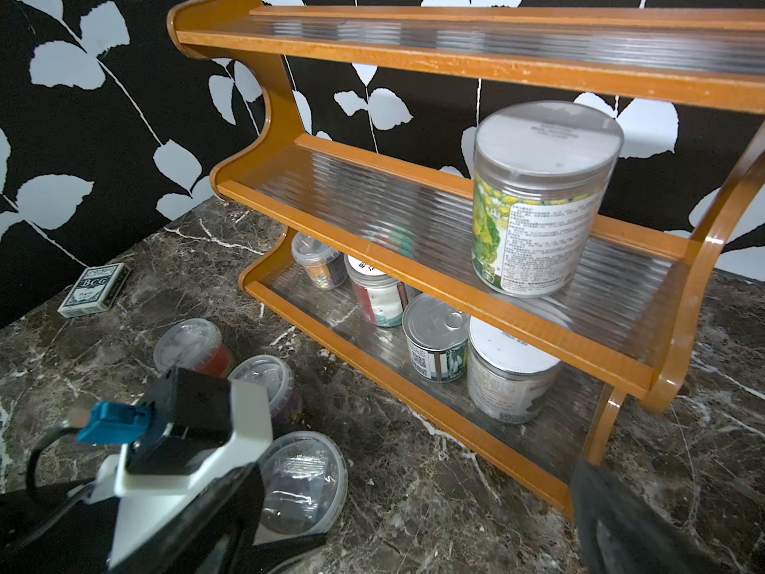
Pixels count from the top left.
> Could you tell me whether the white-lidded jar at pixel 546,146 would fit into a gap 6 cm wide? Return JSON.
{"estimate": false}
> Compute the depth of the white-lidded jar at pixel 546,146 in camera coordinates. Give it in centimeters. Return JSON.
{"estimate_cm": 18.6}
